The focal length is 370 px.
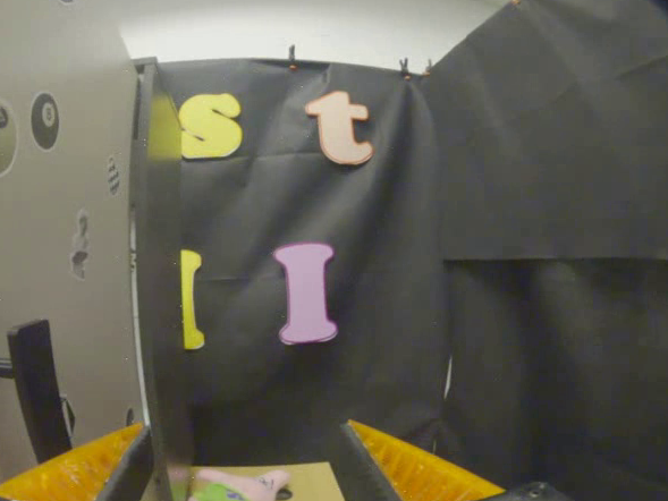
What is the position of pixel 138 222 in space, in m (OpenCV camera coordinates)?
(-0.240, -0.045, 0.410)

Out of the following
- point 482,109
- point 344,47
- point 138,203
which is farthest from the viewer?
point 344,47

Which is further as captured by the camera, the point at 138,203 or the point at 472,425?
the point at 472,425

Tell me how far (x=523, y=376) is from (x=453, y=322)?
11.83 inches

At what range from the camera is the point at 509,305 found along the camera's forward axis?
0.789 meters

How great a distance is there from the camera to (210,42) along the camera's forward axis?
41.21 inches

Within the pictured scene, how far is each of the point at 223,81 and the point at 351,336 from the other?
0.935 meters

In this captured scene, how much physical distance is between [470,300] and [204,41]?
4.204 feet

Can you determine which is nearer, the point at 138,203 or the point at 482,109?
the point at 138,203

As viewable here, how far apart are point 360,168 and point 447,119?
0.319 metres

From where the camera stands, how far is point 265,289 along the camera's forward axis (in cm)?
93.5

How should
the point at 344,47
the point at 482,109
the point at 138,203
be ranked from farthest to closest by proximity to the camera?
the point at 344,47, the point at 482,109, the point at 138,203

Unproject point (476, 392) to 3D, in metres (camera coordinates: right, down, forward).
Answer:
(0.403, 0.405, 0.846)

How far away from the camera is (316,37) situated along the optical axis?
43.15 inches

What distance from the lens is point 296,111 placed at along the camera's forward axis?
100.2 centimetres

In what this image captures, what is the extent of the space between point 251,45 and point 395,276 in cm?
98.9

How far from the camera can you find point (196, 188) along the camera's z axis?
920mm

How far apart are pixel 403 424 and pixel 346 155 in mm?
897

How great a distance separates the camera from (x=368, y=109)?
1032 millimetres

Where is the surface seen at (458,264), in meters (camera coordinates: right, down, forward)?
(0.347, 0.036, 0.966)

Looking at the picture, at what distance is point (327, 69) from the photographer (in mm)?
1036

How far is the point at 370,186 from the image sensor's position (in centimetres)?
99.5
